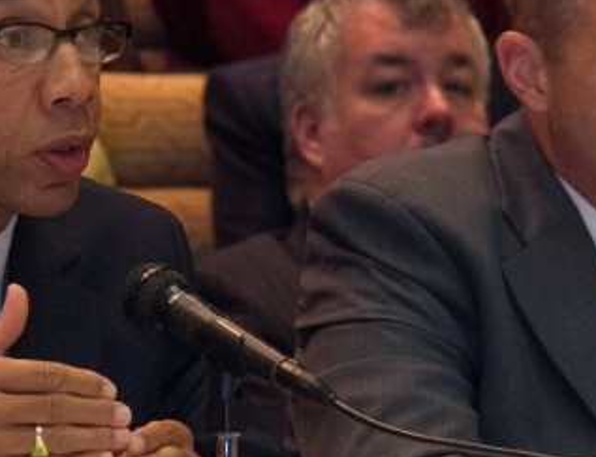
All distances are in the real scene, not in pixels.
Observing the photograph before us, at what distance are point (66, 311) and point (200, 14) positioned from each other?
478 centimetres

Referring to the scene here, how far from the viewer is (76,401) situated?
3929 millimetres

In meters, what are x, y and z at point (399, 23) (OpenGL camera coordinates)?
(0.18, 0.36, -7.66)

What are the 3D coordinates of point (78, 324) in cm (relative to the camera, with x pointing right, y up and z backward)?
(-26, -11, -513)

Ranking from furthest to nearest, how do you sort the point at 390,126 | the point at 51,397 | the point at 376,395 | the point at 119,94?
1. the point at 119,94
2. the point at 390,126
3. the point at 376,395
4. the point at 51,397

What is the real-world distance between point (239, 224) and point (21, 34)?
3.22 m

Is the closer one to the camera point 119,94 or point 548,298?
point 548,298

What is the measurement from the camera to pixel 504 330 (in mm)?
5215

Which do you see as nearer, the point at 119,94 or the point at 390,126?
the point at 390,126

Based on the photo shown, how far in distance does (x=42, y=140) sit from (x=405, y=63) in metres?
2.65

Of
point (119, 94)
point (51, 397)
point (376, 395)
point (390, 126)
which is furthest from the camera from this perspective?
point (119, 94)

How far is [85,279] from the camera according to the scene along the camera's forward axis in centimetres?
525

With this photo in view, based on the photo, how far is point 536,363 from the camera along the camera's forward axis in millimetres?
5215

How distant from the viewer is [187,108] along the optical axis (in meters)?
9.04

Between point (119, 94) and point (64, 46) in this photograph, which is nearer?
point (64, 46)

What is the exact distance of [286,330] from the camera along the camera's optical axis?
6807 millimetres

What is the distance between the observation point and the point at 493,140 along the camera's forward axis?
5.67 m

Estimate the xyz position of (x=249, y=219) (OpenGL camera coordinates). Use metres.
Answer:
(-0.09, 0.02, -8.25)

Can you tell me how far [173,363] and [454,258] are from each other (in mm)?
360

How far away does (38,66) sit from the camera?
499cm

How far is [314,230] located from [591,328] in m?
0.49

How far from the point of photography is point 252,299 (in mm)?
6842

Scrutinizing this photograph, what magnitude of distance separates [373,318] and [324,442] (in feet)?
0.63
